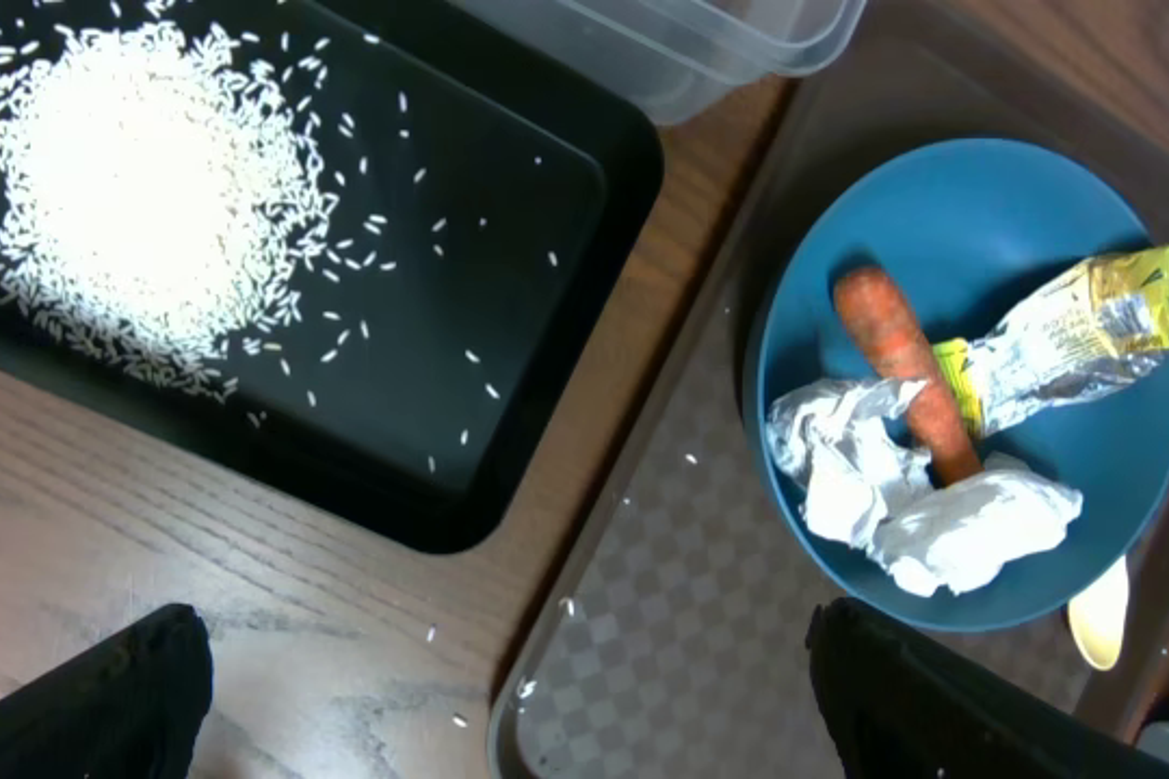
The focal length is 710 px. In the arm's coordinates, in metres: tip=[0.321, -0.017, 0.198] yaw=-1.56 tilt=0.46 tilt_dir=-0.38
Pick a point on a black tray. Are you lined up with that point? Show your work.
Black tray: at (535, 150)
Where the gripper would land: (411, 455)
Offset right in the image ≈ 0.051 m
Offset up in the image ≈ 0.129 m
Image right, in the arm's axes = (cos(yaw), sin(yaw)) = (cos(-1.56), sin(-1.56)) = (0.011, -1.000)
Image up, in the arm's axes = (-sin(yaw), cos(yaw)) = (1.000, 0.011)
Move = offset right × image right + offset up × image up = 0.051 × (0.011, -1.000) + 0.129 × (1.000, 0.011) = (0.130, -0.050) m
New position = tip + move = (0.321, -0.017) + (0.130, -0.050) = (0.451, -0.067) m
Length of the move = √(0.130² + (-0.050)²) = 0.139 m
Lined up (within 0.02 m)? 0.139 ≥ 0.02, so no
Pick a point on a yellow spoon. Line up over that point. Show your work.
Yellow spoon: at (1102, 639)
Where the gripper would land: (411, 455)
Offset right in the image ≈ 0.342 m
Offset up in the image ≈ -0.097 m
Image right, in the arm's axes = (cos(yaw), sin(yaw)) = (cos(-1.56), sin(-1.56)) = (0.011, -1.000)
Image up, in the arm's axes = (-sin(yaw), cos(yaw)) = (1.000, 0.011)
Move = offset right × image right + offset up × image up = 0.342 × (0.011, -1.000) + (-0.097) × (1.000, 0.011) = (-0.093, -0.343) m
New position = tip + move = (0.321, -0.017) + (-0.093, -0.343) = (0.228, -0.360) m
Length of the move = √((-0.093)² + (-0.343)²) = 0.355 m
Lined up before the move (within 0.02 m)? 0.355 ≥ 0.02, so no
